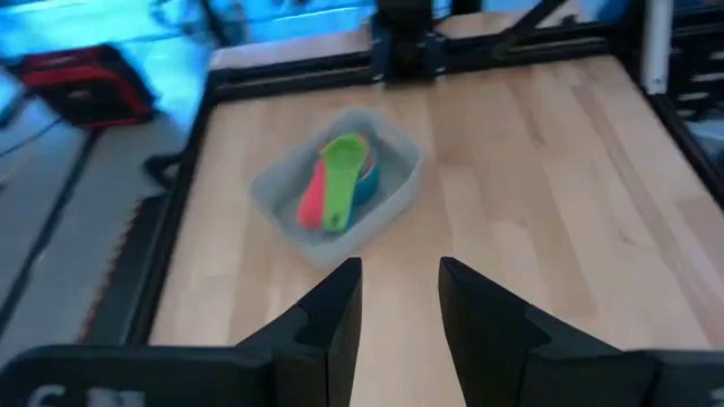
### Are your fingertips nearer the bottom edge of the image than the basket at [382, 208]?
yes

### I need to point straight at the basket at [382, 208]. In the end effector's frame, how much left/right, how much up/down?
right: 1.0 centimeters, then down: 9.9 centimeters

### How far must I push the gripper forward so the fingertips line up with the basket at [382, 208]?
approximately 32.6 centimeters

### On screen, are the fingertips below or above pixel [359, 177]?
below

